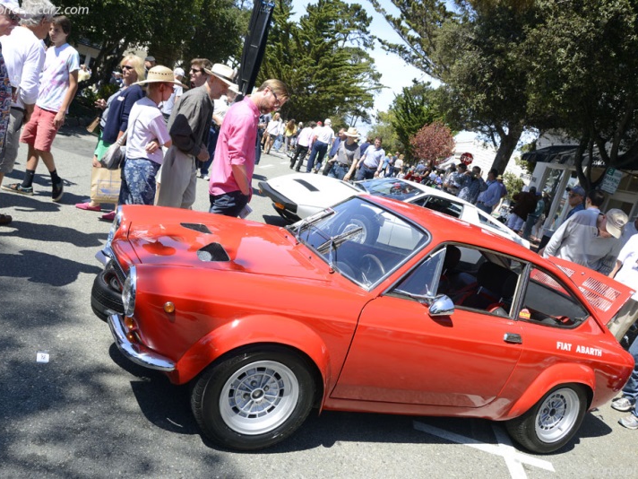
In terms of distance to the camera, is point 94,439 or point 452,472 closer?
point 94,439

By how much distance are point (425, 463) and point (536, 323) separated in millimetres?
1277

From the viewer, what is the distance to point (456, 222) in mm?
4418

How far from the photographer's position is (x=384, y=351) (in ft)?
11.4

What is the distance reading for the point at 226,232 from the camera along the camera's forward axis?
4.10 meters

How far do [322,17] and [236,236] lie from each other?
47.6 m

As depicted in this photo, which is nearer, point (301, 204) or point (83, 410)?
point (83, 410)

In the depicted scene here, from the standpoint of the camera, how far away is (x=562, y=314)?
14.3ft

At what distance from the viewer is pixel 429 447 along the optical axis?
3.94 meters

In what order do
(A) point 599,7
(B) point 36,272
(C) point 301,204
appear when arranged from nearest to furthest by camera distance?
1. (B) point 36,272
2. (C) point 301,204
3. (A) point 599,7

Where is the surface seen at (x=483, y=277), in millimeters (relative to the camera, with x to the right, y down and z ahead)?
(1305, 302, 4502)

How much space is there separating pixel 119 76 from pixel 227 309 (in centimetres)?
1845

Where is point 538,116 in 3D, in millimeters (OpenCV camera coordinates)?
(8475, -4765, 21890)

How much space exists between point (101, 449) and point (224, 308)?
94 centimetres

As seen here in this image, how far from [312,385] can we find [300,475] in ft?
1.62

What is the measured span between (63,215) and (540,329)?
534cm

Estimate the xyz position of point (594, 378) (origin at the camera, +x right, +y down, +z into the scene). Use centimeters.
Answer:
(205, 103, 420)

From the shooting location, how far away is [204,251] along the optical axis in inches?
140

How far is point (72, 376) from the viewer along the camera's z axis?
11.7 ft

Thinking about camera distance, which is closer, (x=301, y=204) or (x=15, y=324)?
(x=15, y=324)

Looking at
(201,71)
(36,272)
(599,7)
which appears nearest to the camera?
(36,272)

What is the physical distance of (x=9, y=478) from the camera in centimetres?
258

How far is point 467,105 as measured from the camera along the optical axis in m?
23.5
